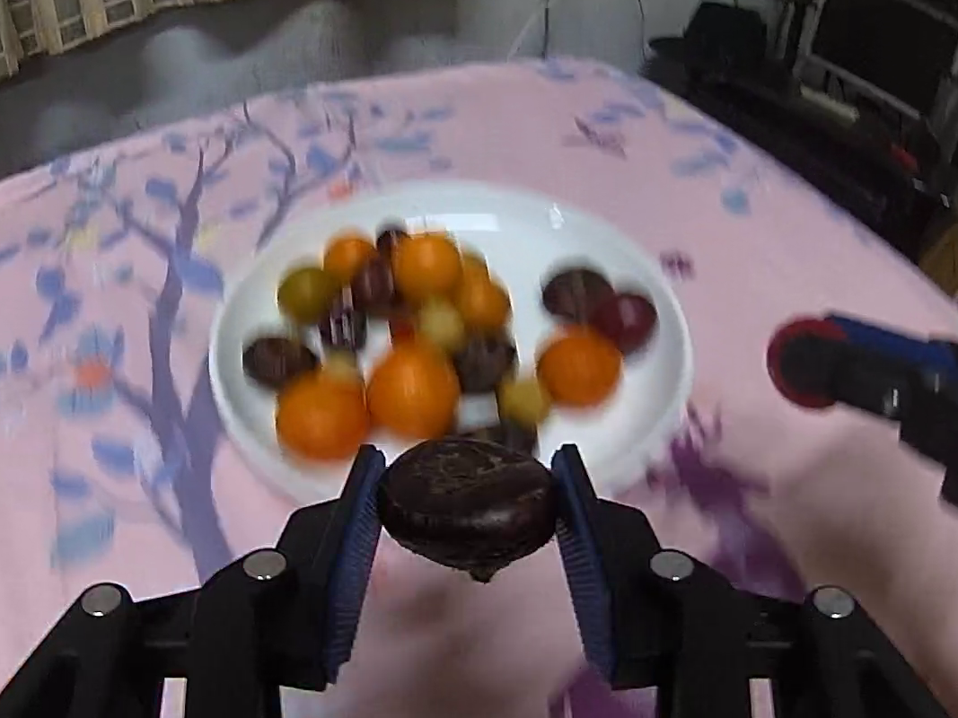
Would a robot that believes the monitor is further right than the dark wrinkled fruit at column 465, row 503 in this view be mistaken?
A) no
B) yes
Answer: A) no
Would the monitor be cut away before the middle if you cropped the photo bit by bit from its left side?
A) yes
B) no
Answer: B) no
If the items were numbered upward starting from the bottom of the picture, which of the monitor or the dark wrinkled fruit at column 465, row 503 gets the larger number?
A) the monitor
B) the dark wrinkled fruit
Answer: A) the monitor
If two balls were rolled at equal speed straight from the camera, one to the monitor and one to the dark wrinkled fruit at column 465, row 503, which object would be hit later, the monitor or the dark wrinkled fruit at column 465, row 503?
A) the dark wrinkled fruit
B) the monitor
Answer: B) the monitor
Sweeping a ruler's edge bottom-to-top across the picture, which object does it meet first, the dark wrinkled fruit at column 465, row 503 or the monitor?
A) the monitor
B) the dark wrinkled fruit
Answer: B) the dark wrinkled fruit
